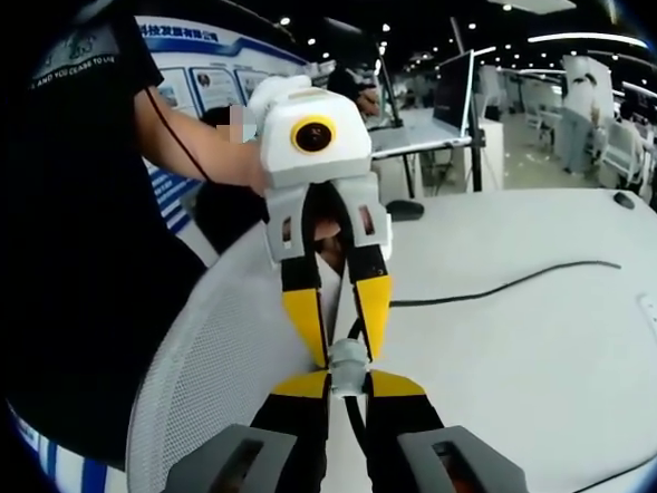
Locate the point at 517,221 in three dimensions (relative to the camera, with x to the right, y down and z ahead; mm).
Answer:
(413, -62, 396)

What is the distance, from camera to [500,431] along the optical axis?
136 mm

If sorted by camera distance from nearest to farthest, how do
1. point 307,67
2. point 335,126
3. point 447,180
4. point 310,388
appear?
1. point 310,388
2. point 335,126
3. point 447,180
4. point 307,67

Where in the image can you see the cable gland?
[348,366]

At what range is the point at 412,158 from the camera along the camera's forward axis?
1.64 metres

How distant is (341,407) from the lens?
22.6cm

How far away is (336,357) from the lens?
0.354 feet

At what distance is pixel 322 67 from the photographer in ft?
10.27

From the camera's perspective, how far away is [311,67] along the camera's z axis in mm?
3128

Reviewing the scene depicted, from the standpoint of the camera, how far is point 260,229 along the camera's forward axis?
328 millimetres

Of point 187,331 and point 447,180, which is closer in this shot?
point 187,331

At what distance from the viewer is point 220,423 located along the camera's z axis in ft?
0.58

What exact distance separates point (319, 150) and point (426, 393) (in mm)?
262

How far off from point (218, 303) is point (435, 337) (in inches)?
10.81

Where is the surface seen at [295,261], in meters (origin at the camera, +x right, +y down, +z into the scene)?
(-0.021, 0.009, 0.147)

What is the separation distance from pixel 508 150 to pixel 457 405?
4.09 metres

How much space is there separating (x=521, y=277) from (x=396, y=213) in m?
0.30

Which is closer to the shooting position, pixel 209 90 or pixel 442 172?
pixel 209 90
